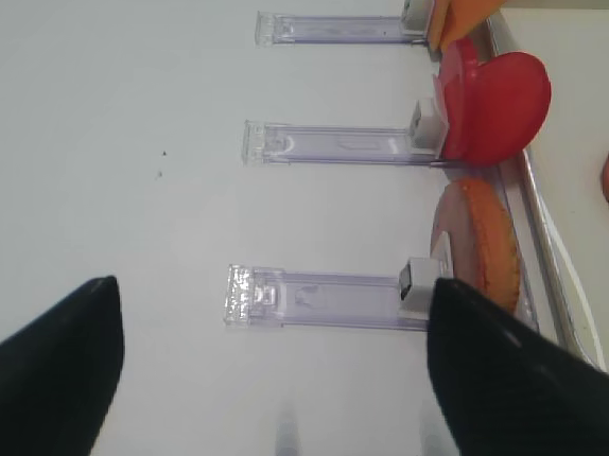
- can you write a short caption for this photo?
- colorful pieces with white blocks on clear plastic strips, seen from a gripper's view.
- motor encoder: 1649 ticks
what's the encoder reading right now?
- 1649 ticks
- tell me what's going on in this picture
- two dark, blurry gripper tips hover over a white surface where three clear plastic strips lie in rows, each with a white block and a colorful piece at its right end.
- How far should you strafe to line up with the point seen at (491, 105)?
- Right 152 mm
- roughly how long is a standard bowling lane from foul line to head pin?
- about 60 feet, or 18 meters
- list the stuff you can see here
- clear plastic strips, small white blocks, a red rounded piece, an orange-brown round piece, part of an orange piece, a white surface and two dark blurry gripper tips.
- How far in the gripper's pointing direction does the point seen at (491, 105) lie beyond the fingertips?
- 246 mm
